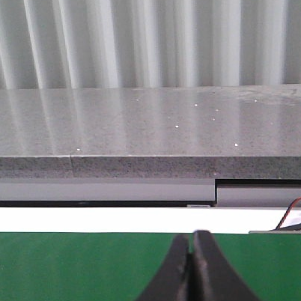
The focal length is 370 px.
- You're looking through the wrist camera. How would you move to aim straight at the green conveyor belt @ <64, 288>? Measure in millimetres.
- 115 mm left and 154 mm down
- please estimate depth for the green conveyor belt @ <64, 288>
Measure in millimetres.
- approximately 333 mm
